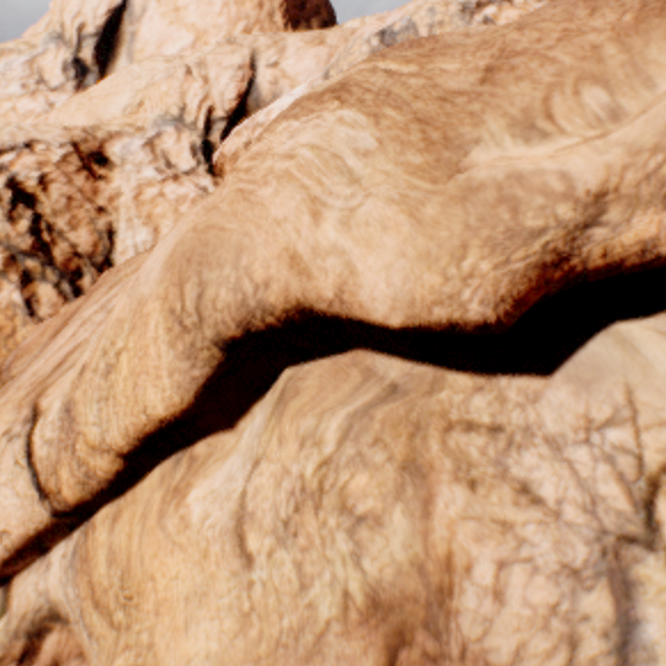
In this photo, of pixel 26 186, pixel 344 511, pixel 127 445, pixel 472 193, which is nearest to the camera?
pixel 472 193

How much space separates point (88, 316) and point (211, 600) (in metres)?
6.11

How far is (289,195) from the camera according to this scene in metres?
8.81

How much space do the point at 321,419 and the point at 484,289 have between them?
2581mm

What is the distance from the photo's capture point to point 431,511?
27.4 feet

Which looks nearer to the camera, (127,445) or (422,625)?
(422,625)

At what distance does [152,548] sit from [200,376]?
2.33m

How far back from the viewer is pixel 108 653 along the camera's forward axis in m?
11.1

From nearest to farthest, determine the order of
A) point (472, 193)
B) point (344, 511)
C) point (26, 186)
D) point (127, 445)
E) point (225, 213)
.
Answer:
point (472, 193) → point (344, 511) → point (225, 213) → point (127, 445) → point (26, 186)

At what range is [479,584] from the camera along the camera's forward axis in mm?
7975

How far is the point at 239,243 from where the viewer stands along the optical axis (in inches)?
356

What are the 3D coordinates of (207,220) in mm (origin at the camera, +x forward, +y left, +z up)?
(9495, 1683, 1523)

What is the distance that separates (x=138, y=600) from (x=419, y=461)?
442cm

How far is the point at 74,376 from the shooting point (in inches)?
449

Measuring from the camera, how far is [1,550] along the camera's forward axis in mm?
11996

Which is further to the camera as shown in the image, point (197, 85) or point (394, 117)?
point (197, 85)

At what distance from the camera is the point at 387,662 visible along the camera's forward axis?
28.1 ft

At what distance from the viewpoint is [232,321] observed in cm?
913

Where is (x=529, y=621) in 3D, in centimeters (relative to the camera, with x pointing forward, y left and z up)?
(760, -177, -252)

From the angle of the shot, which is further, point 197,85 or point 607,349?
point 197,85

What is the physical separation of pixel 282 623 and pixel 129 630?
231 centimetres

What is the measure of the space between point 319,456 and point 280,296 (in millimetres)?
1862

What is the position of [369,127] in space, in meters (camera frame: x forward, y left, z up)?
(8.76, -0.44, 2.57)
